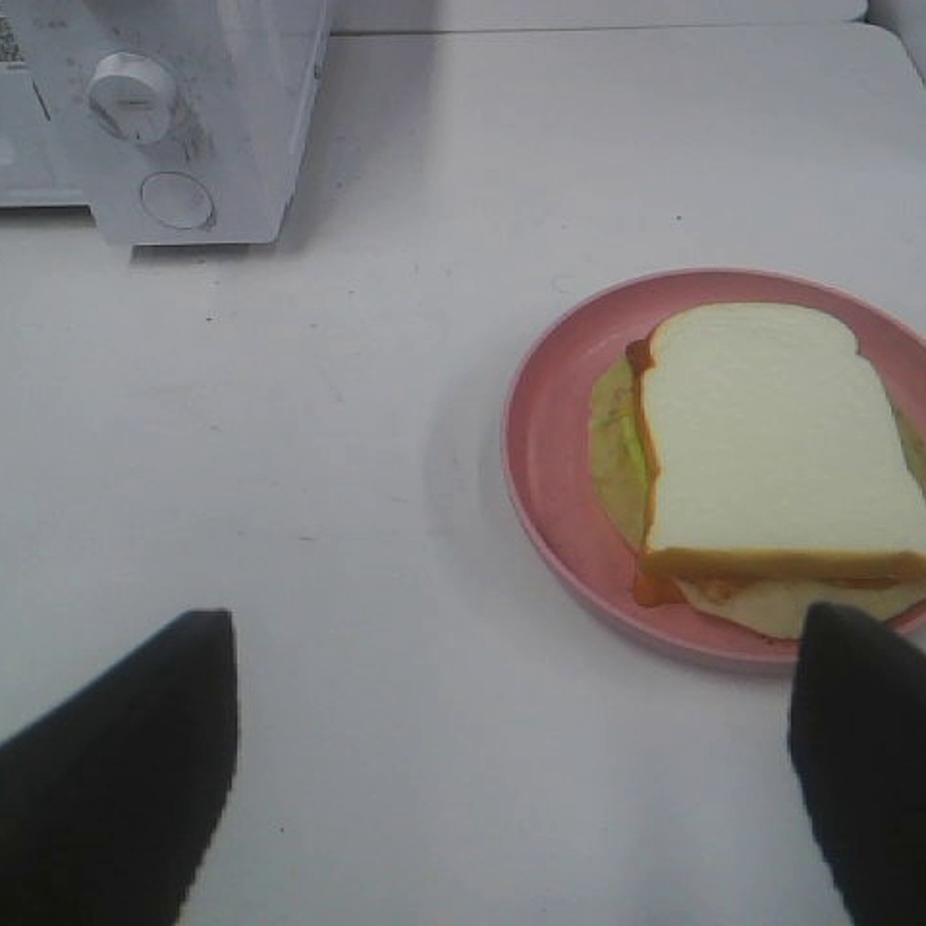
How far apart are the fingertips and the white-bread sandwich at (x=776, y=465) in m? Round it. Digits only. Answer: 0.27
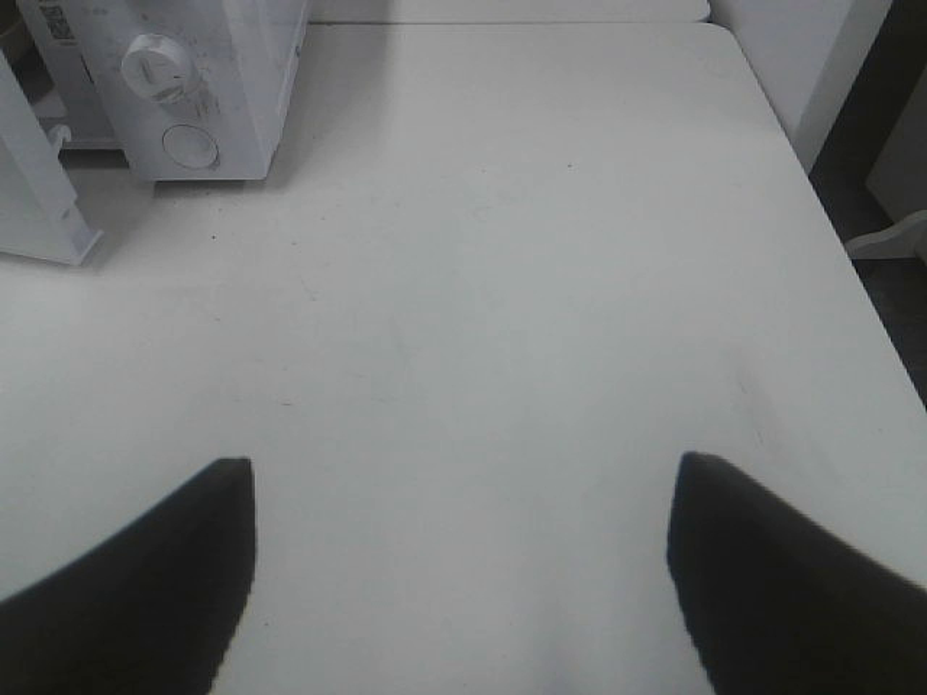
How far apart are the fingertips and the microwave at (x=174, y=71) in m? Round it. Digits only. Answer: 0.39
